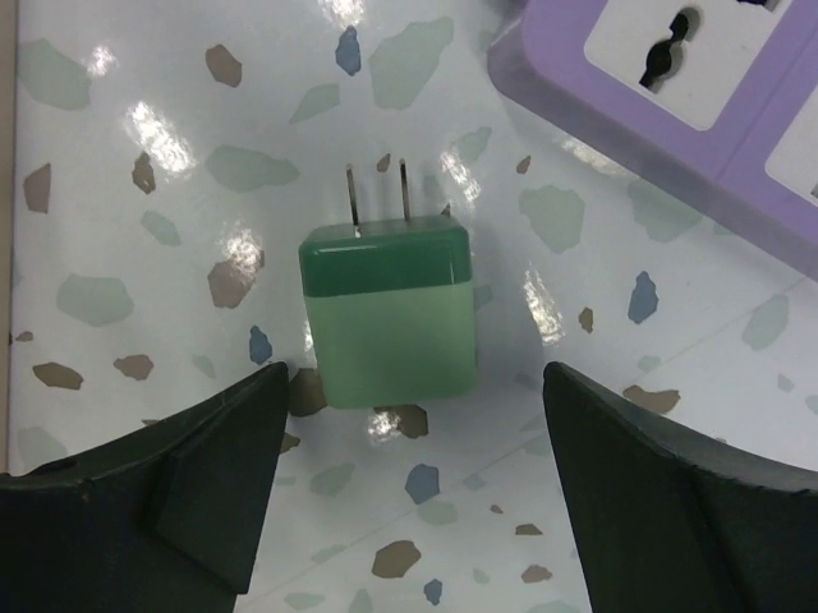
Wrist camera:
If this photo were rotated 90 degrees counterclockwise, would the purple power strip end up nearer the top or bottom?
Top

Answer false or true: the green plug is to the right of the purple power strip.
False

